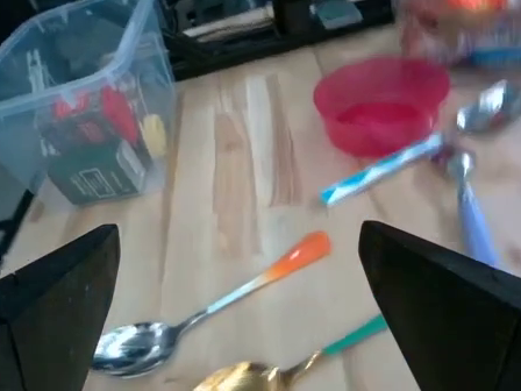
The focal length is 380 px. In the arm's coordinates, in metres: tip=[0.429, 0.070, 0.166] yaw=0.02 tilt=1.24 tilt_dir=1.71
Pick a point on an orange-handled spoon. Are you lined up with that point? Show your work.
Orange-handled spoon: at (136, 346)
Spot straight below the gripper: below the image
Error right in the image ≈ -0.119 m
Error up in the image ≈ 0.052 m
Image right, in the arm's axes = (cos(yaw), sin(yaw)) = (cos(0.02), sin(0.02)) = (1.000, 0.020)
Image up, in the arm's axes = (-sin(yaw), cos(yaw)) = (-0.020, 1.000)
Move = error right · image right + error up · image up = -0.119 · (1.000, 0.020) + 0.052 · (-0.020, 1.000) = (-0.120, 0.050) m
Target = tip + move = (0.429, 0.070) + (-0.120, 0.050) = (0.309, 0.120) m
Distance to move = √((-0.120)² + 0.050²) = 0.130 m
Lined up (within 0.02 m)? 0.130 ≥ 0.02, so no
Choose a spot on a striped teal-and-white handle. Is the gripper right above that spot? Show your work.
Striped teal-and-white handle: at (356, 183)
Spot straight below the gripper: below the image
Error right in the image ≈ 0.061 m
Error up in the image ≈ 0.172 m
Image right, in the arm's axes = (cos(yaw), sin(yaw)) = (cos(0.02), sin(0.02)) = (1.000, 0.020)
Image up, in the arm's axes = (-sin(yaw), cos(yaw)) = (-0.020, 1.000)
Move = error right · image right + error up · image up = 0.061 · (1.000, 0.020) + 0.172 · (-0.020, 1.000) = (0.058, 0.173) m
Target = tip + move = (0.429, 0.070) + (0.058, 0.173) = (0.487, 0.243) m
Distance to move = √(0.058² + 0.173²) = 0.182 m
Lined up (within 0.02 m)? 0.182 ≥ 0.02, so no
